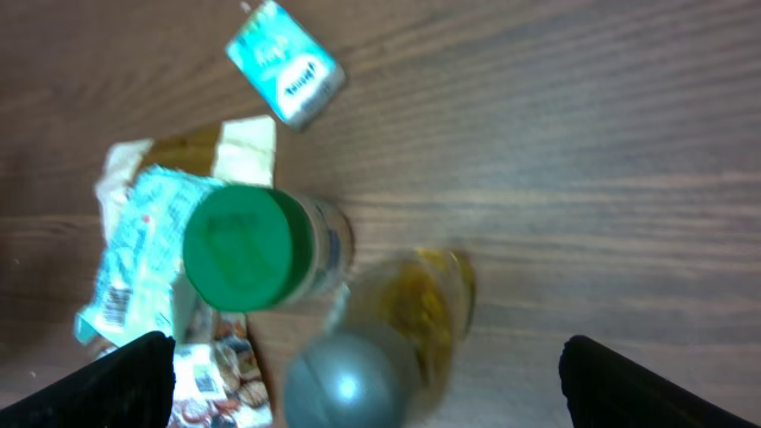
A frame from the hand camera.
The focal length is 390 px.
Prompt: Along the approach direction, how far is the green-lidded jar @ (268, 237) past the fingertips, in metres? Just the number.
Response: 0.093

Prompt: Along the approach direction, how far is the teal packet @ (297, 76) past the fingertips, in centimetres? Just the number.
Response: 19.6

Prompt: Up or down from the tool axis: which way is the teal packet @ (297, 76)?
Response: up

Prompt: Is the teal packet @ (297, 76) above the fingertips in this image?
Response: Yes.

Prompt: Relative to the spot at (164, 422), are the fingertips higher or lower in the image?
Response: Higher.

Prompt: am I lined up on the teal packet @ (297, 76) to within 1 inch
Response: No.

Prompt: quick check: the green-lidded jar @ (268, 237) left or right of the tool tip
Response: left

